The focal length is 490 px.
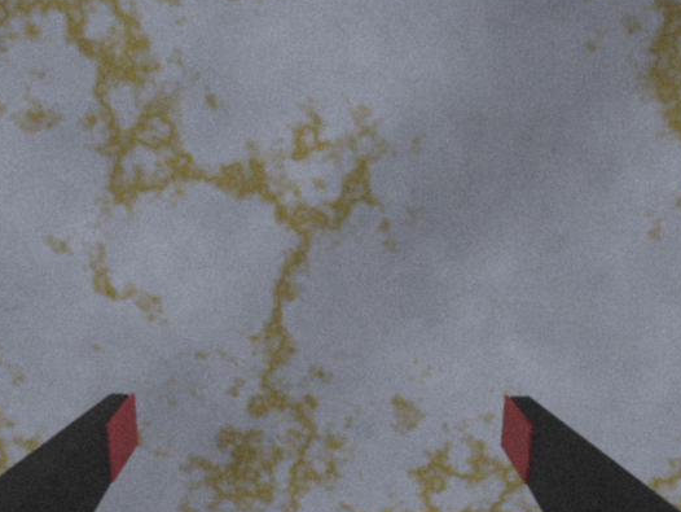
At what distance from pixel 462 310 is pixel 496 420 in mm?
62

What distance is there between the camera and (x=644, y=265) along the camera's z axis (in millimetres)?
235

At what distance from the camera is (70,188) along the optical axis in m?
0.22

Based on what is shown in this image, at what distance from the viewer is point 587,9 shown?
21.1cm

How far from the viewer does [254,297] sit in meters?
0.23

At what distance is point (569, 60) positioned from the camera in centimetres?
21.5

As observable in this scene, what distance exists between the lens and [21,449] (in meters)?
0.25

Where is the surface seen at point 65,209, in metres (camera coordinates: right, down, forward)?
(-0.128, -0.022, 0.221)

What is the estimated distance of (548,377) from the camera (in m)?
0.25

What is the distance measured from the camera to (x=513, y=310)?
0.780 ft

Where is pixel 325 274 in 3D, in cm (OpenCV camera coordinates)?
(-0.7, 0.9, 23.1)

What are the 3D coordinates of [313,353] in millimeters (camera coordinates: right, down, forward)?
(-13, 48, 239)

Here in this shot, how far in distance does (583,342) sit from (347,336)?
115mm

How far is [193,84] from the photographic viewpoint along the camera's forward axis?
0.21 m
